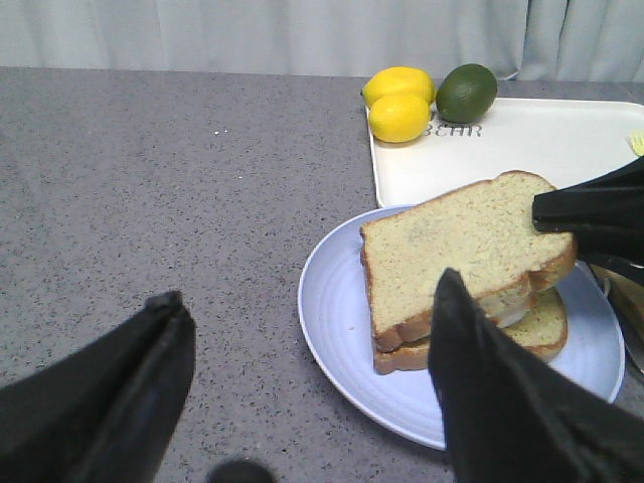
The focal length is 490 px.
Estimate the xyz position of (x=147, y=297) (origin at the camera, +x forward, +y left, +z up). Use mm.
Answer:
(390, 138, -61)

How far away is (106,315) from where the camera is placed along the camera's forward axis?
1.231 feet

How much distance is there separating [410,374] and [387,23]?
1.718 feet

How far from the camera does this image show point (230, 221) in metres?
0.466

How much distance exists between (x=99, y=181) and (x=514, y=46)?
0.587 meters

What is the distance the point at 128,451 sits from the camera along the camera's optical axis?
81 mm

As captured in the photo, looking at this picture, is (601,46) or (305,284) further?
(601,46)

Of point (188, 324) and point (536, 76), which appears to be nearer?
point (188, 324)

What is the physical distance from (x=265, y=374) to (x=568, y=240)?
8.46 inches

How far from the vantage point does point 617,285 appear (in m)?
0.393

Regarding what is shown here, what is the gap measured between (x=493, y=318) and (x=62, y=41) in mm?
697

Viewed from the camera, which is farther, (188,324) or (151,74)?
(151,74)

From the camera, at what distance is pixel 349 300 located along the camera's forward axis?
1.263 ft

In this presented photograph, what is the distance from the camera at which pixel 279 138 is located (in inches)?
23.34

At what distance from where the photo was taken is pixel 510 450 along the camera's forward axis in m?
0.079

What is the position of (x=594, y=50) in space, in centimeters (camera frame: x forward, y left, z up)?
(72.5, -39.5, 24.5)

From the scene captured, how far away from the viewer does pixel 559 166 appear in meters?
0.554

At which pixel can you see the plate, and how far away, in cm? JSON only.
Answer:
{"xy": [342, 303], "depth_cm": 38.2}

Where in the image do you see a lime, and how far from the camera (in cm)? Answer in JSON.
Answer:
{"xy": [466, 93], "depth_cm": 58.8}

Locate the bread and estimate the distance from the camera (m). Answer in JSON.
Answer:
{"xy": [464, 242], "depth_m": 0.340}
